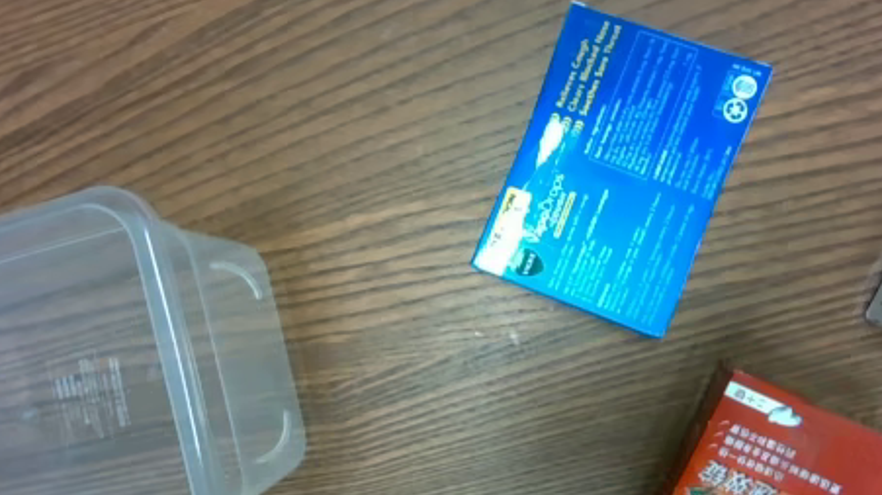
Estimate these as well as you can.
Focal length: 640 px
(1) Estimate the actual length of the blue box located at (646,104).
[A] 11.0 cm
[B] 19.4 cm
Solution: A
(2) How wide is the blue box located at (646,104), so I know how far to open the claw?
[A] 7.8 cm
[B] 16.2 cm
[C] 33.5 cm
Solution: A
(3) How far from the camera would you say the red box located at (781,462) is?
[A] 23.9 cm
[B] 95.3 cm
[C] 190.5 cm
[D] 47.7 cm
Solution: A
